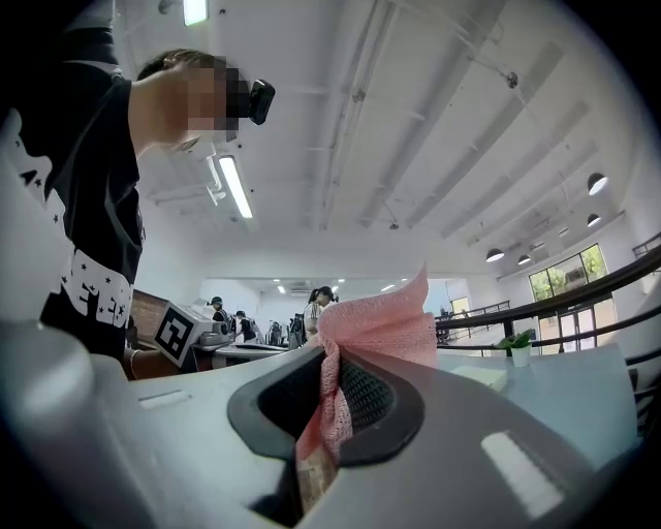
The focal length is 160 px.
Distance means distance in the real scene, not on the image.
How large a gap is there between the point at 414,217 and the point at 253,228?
4340mm

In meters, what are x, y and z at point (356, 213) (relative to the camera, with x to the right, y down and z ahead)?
(0.680, -1.371, 3.738)

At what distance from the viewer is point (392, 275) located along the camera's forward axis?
154.82 inches

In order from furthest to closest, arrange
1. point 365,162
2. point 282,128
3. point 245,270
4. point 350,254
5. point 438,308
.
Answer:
point 438,308 > point 350,254 > point 245,270 > point 365,162 > point 282,128

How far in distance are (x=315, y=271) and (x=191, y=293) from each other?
2898 mm

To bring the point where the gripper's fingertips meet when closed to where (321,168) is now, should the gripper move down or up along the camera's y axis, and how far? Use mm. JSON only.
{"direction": "up", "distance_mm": 1725}

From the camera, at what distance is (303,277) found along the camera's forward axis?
3543 millimetres

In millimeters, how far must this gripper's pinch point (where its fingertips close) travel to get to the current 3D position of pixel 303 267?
3559

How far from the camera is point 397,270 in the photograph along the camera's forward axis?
3998mm

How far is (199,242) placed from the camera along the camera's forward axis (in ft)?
10.25

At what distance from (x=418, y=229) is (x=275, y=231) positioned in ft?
14.13

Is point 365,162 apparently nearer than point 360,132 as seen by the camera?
No

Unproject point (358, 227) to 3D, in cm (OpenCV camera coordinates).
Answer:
(80.6, -111.5, 417.3)

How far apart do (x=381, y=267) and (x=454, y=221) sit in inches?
118.01

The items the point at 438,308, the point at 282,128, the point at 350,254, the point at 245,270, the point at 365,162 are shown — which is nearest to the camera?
the point at 282,128

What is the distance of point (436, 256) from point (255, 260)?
5184 mm

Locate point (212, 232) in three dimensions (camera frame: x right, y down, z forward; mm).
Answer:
(-2990, -907, 3402)

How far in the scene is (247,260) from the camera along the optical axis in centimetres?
342.9

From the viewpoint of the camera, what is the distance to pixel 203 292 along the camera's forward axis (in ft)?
10.45

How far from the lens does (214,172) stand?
1.58 metres

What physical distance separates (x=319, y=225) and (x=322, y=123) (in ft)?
7.44

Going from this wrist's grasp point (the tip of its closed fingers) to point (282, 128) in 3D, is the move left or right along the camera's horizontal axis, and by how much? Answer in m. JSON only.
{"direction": "left", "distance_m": 0.670}

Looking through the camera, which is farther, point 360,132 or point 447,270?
point 447,270

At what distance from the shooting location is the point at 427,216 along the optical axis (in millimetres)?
3970

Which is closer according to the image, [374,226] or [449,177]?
[449,177]

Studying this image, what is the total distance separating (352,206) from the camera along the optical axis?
3496 millimetres

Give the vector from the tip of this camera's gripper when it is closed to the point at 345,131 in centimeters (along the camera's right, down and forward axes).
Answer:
(23.1, -197.2, 167.3)
